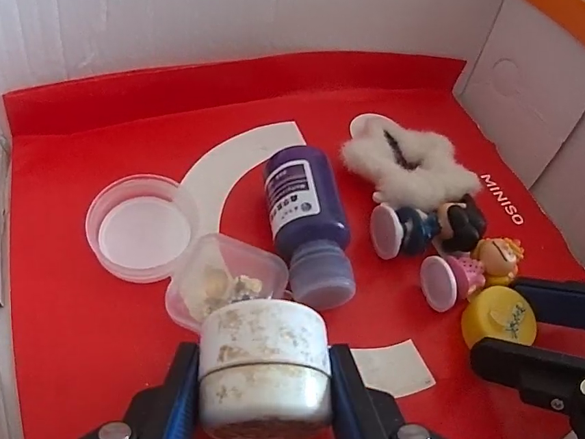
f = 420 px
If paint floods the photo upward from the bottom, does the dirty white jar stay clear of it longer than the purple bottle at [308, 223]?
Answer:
No.
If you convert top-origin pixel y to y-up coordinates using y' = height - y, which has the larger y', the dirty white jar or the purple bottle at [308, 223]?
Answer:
The purple bottle.
